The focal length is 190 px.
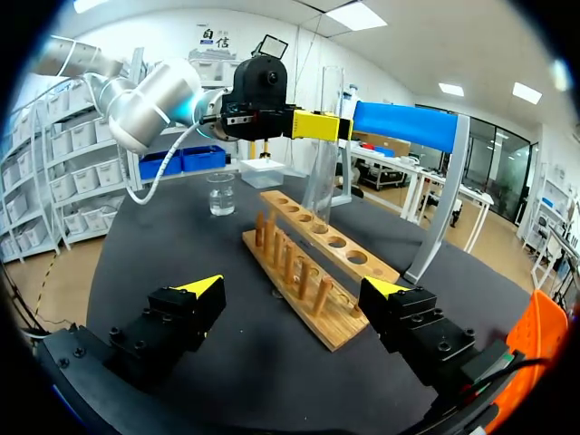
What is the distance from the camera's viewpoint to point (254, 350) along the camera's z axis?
157 millimetres

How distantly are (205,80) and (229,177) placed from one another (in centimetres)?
159.6

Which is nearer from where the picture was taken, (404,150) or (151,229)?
(151,229)

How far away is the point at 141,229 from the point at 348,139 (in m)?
0.433

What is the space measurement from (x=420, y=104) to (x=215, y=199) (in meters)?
6.466

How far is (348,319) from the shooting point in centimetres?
18.5

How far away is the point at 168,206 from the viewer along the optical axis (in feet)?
1.429

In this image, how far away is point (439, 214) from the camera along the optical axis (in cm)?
22.3

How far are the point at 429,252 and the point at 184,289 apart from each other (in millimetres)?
303

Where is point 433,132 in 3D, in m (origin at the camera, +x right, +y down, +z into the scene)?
(0.221, -0.125, 0.224)

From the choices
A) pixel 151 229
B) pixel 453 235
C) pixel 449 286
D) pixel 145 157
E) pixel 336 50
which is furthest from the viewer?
pixel 336 50

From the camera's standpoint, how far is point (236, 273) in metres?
0.261

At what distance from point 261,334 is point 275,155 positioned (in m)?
2.606

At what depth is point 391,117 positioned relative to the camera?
283 mm

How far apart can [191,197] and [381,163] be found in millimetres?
1754

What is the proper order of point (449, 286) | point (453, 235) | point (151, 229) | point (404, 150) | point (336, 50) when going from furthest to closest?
point (404, 150), point (336, 50), point (453, 235), point (151, 229), point (449, 286)

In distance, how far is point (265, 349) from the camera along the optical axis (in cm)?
16.0

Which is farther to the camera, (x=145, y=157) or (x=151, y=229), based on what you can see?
(x=145, y=157)

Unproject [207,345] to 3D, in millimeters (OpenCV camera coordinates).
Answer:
(-92, 143, 151)

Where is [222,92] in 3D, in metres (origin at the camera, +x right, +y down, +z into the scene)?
(-0.110, -0.183, 0.239)

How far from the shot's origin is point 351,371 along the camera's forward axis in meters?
0.136

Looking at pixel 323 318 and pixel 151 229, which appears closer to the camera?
pixel 323 318

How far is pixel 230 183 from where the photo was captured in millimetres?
395
